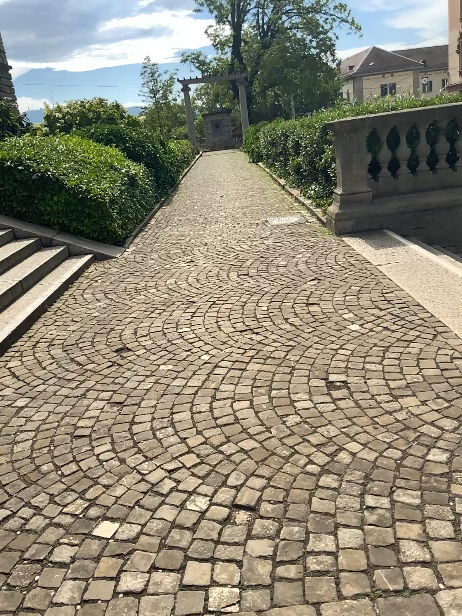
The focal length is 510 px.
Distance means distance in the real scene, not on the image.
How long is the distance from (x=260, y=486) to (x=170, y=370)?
4.54 feet

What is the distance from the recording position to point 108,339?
4168 millimetres

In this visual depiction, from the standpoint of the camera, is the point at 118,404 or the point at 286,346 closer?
the point at 118,404

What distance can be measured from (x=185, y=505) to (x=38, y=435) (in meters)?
1.14

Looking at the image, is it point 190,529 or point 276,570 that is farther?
point 190,529

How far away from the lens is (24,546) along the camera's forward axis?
204 centimetres

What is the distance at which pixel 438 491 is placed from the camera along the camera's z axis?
6.66 ft

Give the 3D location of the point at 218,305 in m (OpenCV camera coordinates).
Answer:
(-0.10, 0.04, 4.58)

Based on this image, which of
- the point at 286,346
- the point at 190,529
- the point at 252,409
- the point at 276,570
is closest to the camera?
the point at 276,570

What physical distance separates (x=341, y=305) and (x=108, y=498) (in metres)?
2.59

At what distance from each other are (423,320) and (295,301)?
111cm

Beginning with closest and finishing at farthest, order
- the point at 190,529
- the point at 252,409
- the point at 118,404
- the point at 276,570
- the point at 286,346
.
the point at 276,570, the point at 190,529, the point at 252,409, the point at 118,404, the point at 286,346

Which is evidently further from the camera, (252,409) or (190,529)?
(252,409)

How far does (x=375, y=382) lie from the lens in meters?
2.94

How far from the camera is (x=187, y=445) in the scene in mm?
2547

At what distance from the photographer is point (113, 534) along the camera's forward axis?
2027 mm

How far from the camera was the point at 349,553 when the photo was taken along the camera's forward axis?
1.79m

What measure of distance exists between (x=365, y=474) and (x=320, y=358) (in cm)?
121

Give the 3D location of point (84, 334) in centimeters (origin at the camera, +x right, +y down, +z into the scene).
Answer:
(-124, 28, 437)

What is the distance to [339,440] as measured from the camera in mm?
2441

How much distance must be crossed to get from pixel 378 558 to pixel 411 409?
102 cm

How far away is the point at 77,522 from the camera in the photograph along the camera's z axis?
212 centimetres

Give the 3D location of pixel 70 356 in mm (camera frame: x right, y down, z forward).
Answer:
(-1225, 420, 3918)
